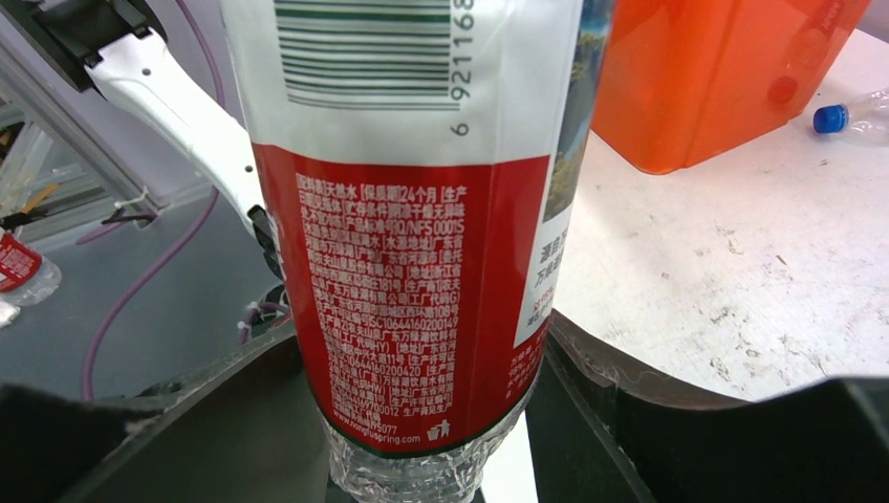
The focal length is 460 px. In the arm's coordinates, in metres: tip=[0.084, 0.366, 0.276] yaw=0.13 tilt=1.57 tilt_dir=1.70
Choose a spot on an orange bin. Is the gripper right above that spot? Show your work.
Orange bin: at (717, 63)
Going straight down, the gripper lands at: (501, 492)
Error right in the image ≈ 0.240 m
Error up in the image ≈ 0.316 m
Image right, in the arm's axes = (cos(yaw), sin(yaw)) = (cos(0.13), sin(0.13)) = (0.992, 0.130)
Image up, in the arm's axes = (-sin(yaw), cos(yaw)) = (-0.130, 0.992)
Move = error right · image right + error up · image up = 0.240 · (0.992, 0.130) + 0.316 · (-0.130, 0.992) = (0.197, 0.345) m
Goal = tip + move = (0.084, 0.366) + (0.197, 0.345) = (0.281, 0.711) m
Length of the move = √(0.197² + 0.345²) = 0.397 m
Lined up (within 0.02 m)? 0.397 ≥ 0.02, so no
